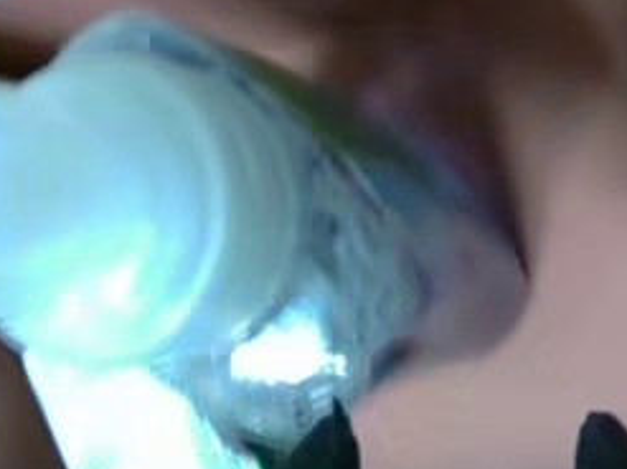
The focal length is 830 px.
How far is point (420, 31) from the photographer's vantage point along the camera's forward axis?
21.7cm

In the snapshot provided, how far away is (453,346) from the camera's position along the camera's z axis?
211mm

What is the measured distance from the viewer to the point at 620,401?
0.642 ft

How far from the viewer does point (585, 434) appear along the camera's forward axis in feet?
0.29

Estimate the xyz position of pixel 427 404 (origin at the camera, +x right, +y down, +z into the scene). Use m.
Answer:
(0.031, 0.044, 0.217)

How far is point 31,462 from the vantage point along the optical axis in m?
0.25

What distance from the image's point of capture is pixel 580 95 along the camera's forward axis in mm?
200

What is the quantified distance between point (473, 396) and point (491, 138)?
0.07 meters

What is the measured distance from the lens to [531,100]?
0.673 ft

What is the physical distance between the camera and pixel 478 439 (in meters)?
0.21

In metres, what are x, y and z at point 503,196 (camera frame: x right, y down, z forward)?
(0.049, -0.010, 0.208)

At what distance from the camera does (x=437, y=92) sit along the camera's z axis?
0.707 ft

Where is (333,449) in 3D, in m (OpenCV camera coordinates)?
(0.002, 0.021, 0.084)
